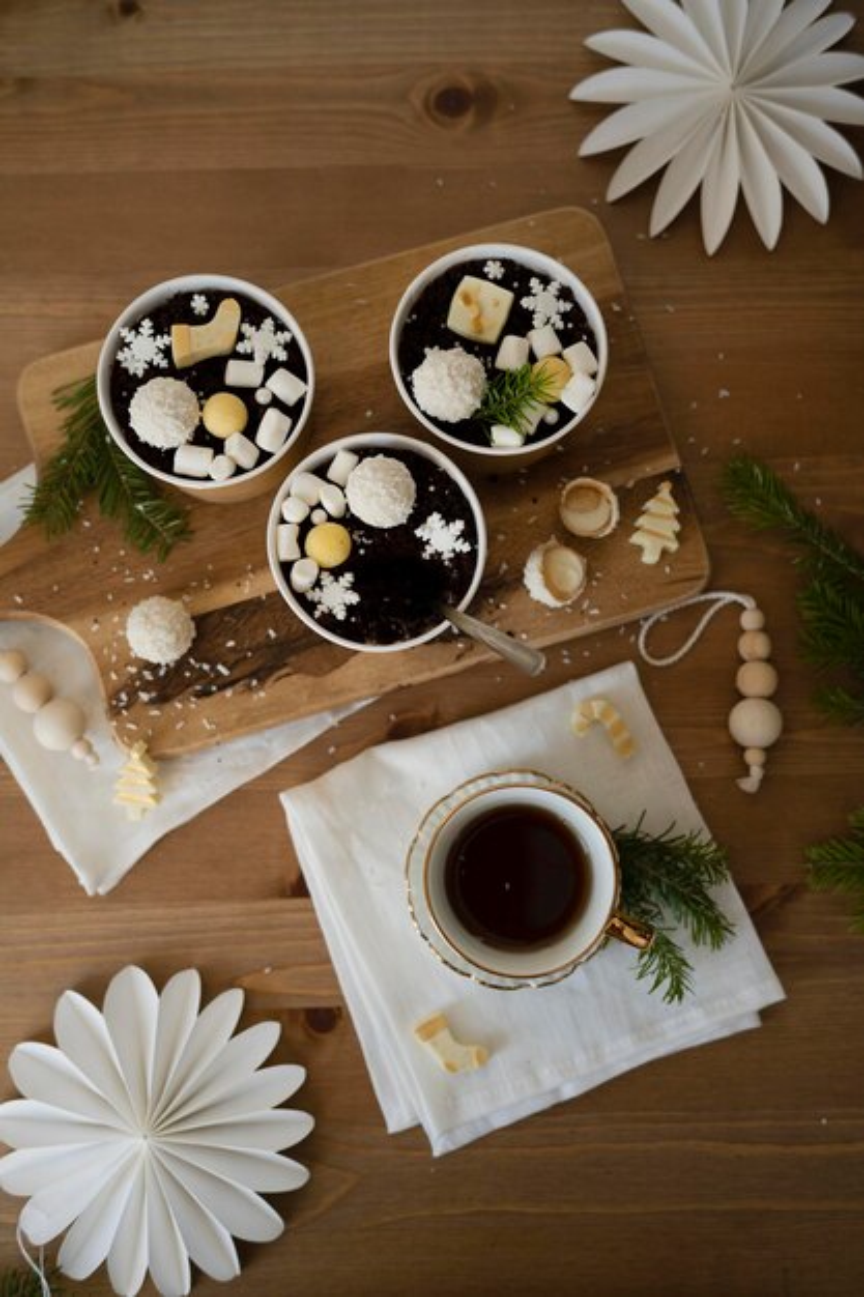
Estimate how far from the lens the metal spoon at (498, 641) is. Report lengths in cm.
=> 76.3
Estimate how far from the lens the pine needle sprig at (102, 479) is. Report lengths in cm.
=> 80.7
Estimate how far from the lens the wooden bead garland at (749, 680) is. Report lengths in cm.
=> 82.6
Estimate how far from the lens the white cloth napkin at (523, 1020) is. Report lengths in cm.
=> 81.0
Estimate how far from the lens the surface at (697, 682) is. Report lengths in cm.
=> 83.8
